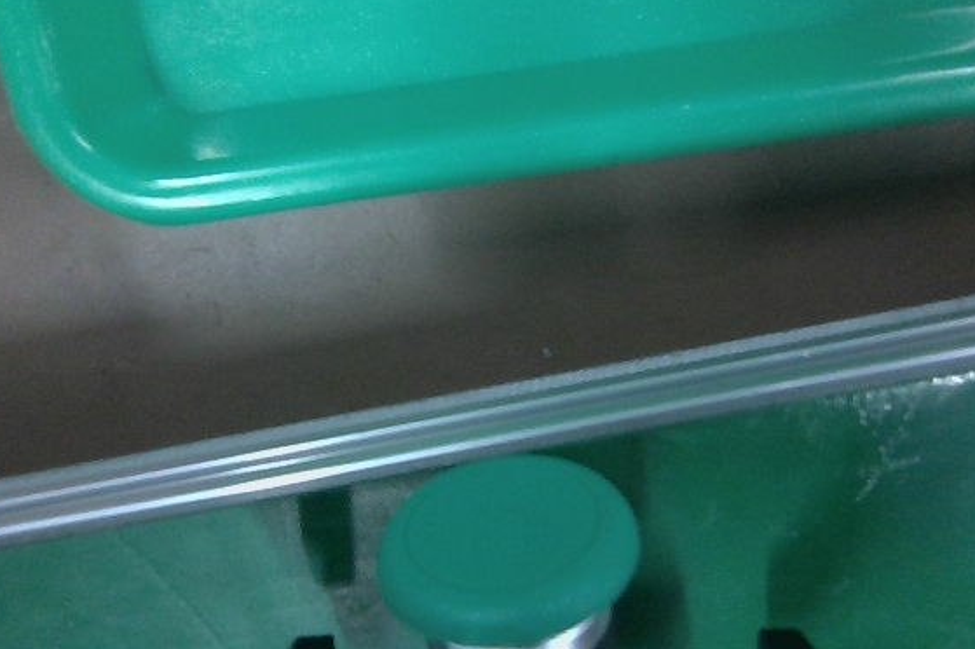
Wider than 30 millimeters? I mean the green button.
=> Yes.
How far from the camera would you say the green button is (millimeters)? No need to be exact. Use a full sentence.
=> From the lens, the green button is about 132 millimeters away.
